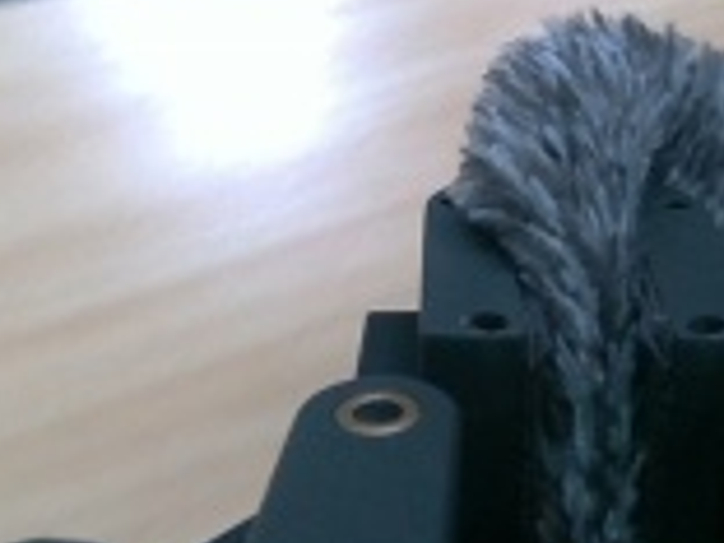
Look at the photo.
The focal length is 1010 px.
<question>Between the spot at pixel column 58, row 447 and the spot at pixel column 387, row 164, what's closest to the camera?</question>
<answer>spot at pixel column 58, row 447</answer>
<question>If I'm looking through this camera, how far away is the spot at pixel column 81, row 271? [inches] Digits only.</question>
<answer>12.3</answer>
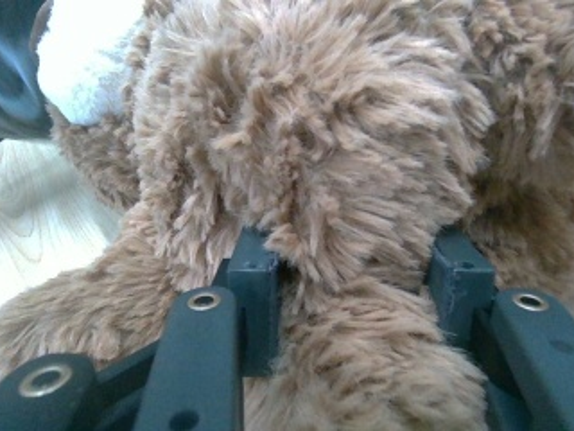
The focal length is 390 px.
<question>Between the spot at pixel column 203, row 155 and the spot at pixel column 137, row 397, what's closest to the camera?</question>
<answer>spot at pixel column 137, row 397</answer>
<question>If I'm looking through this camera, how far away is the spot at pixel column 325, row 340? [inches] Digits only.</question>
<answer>2.9</answer>
